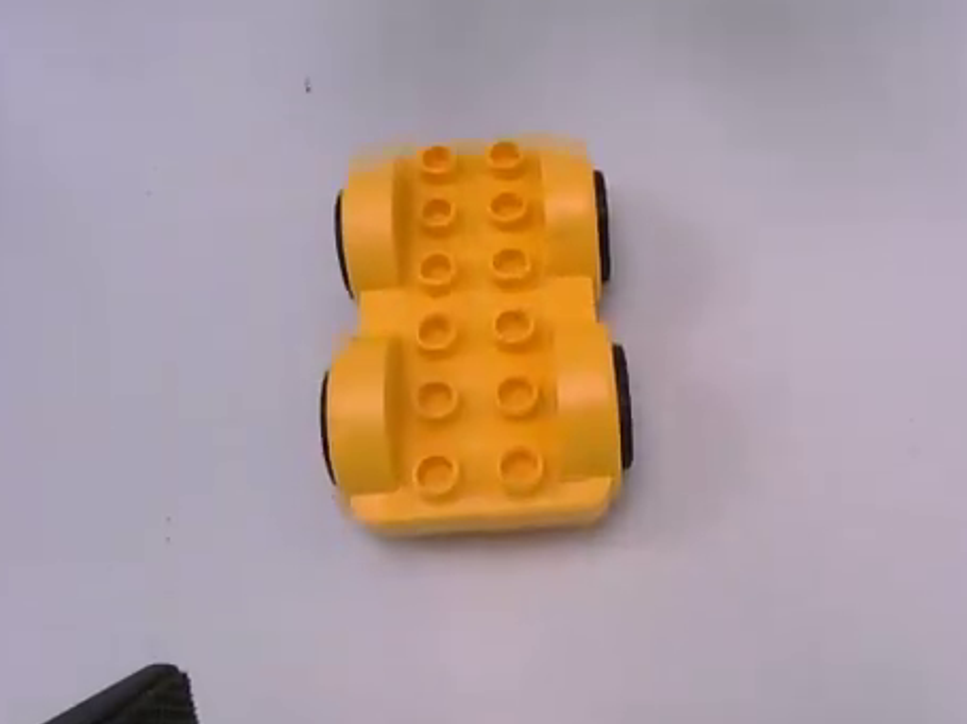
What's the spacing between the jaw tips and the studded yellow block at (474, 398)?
0.086 meters
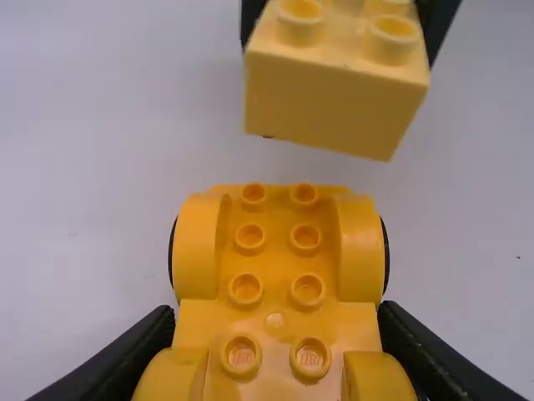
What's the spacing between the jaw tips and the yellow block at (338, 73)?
0.069 meters
